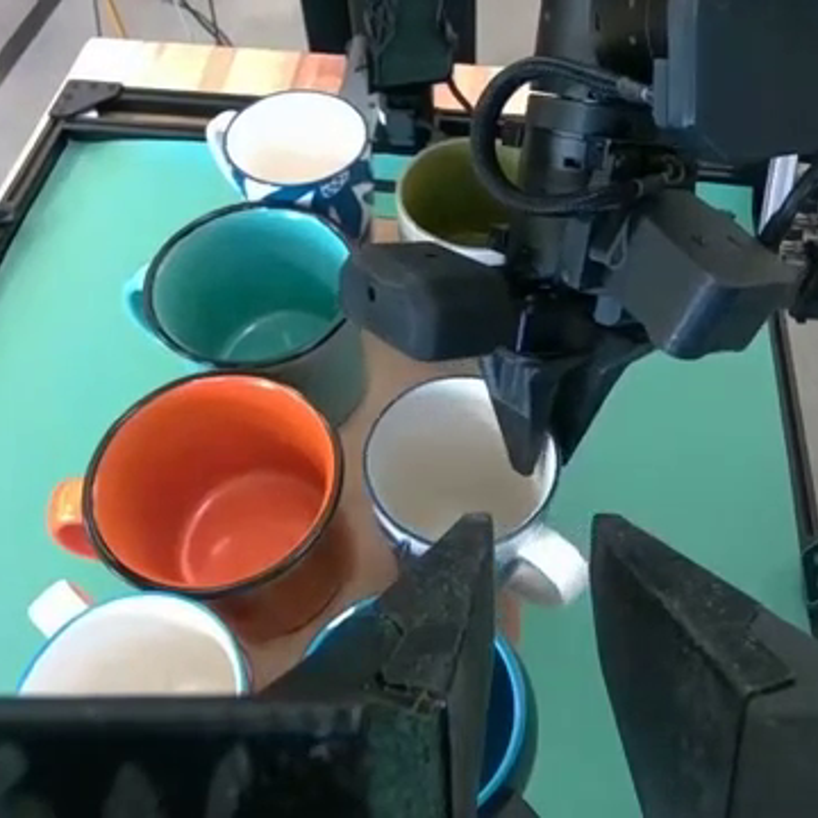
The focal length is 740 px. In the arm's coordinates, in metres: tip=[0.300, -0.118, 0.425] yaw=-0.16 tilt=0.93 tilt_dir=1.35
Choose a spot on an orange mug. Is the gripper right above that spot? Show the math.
Orange mug: pixel (201, 503)
Going straight down, the gripper lands at: (449, 813)
Error right in the image ≈ -0.141 m
Error up in the image ≈ 0.135 m
Image right, in the arm's axes = (cos(yaw), sin(yaw)) = (cos(-0.16), sin(-0.16)) = (0.987, -0.159)
Image up, in the arm's axes = (-sin(yaw), cos(yaw)) = (0.159, 0.987)
Move = error right * image right + error up * image up = -0.141 * (0.987, -0.159) + 0.135 * (0.159, 0.987) = (-0.118, 0.156) m
Goal = tip + move = (0.300, -0.118) + (-0.118, 0.156) = (0.182, 0.038) m
Distance to move = sqrt((-0.118)^2 + 0.156^2) = 0.196 m
Lined up (within 0.02 m)? 0.196 >= 0.02, so no
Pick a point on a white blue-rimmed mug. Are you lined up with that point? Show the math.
White blue-rimmed mug: pixel (135, 646)
Going straight down, the gripper lands at: (449, 813)
Error right in the image ≈ -0.130 m
Error up in the image ≈ 0.037 m
Image right, in the arm's axes = (cos(yaw), sin(yaw)) = (cos(-0.16), sin(-0.16)) = (0.987, -0.159)
Image up, in the arm's axes = (-sin(yaw), cos(yaw)) = (0.159, 0.987)
Move = error right * image right + error up * image up = -0.130 * (0.987, -0.159) + 0.037 * (0.159, 0.987) = (-0.122, 0.057) m
Goal = tip + move = (0.300, -0.118) + (-0.122, 0.057) = (0.178, -0.061) m
Distance to move = sqrt((-0.122)^2 + 0.057^2) = 0.135 m
Lined up (within 0.02 m)? 0.135 >= 0.02, so no
